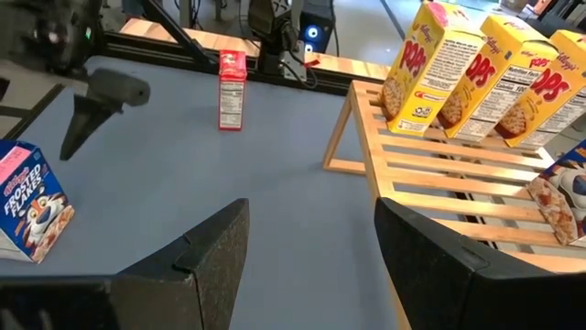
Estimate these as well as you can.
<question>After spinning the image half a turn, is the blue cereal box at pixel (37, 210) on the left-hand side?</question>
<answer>no</answer>
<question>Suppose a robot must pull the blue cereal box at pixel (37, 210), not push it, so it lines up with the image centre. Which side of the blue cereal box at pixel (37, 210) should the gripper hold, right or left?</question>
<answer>right</answer>
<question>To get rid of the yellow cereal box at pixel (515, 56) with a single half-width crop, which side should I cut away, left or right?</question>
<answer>right</answer>
